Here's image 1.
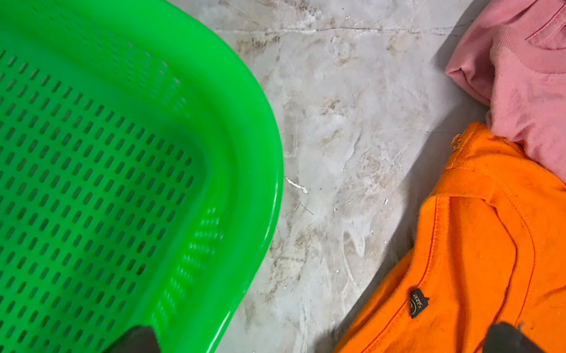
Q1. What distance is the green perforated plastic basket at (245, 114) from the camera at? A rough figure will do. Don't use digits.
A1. Thirteen centimetres.

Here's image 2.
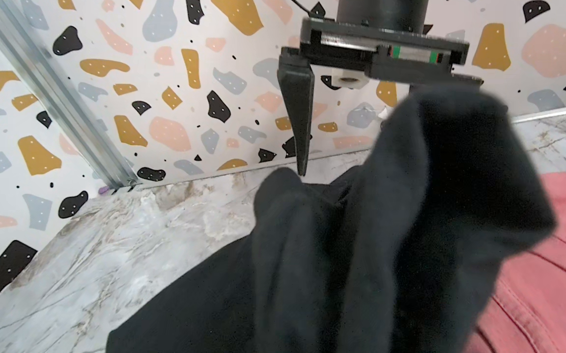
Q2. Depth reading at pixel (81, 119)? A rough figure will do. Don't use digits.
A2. Fifty centimetres.

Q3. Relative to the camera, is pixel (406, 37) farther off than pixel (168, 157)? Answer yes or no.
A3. No.

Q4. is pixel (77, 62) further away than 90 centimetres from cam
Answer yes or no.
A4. No.

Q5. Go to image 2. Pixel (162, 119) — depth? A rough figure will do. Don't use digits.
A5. Forty-eight centimetres.

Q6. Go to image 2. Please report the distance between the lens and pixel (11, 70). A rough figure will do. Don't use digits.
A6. Forty-six centimetres.

